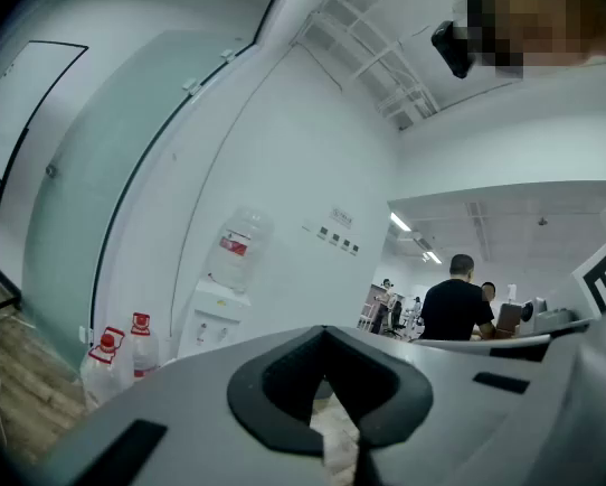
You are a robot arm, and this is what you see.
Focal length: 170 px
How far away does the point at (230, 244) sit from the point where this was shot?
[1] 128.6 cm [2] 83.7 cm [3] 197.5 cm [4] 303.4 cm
2

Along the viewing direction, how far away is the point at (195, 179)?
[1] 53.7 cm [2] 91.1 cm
2

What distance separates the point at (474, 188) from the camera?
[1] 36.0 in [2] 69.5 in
1

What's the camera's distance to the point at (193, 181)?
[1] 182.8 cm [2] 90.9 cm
2

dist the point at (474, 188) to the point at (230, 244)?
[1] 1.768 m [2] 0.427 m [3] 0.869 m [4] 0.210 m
1

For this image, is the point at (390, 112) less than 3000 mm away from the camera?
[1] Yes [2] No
1

